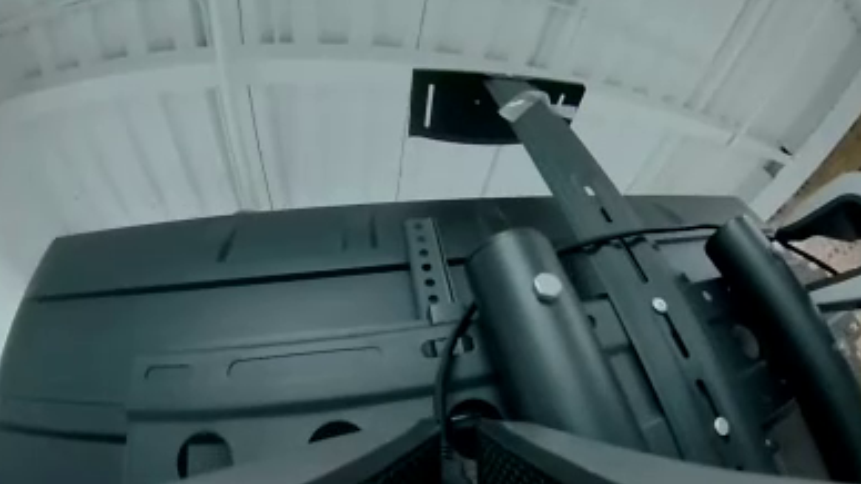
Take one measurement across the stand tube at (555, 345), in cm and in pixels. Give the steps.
True span ≈ 4.9 cm
Opposite edges: (495, 375), (590, 328)
Span in pixels = √((590 − 495)² + (375 − 328)²) = 106 px
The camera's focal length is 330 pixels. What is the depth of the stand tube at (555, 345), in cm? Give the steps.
Depth = focal length × true span / span in pixels = 330 × 4.9 / 106 = 15.3 cm
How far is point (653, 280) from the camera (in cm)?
22.6
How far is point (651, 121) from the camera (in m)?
1.761
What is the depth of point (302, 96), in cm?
136.4
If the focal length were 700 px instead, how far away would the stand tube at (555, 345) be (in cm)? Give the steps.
Depth = focal length × true span / span in pixels = 700 × 4.9 / 106 = 32.4 cm
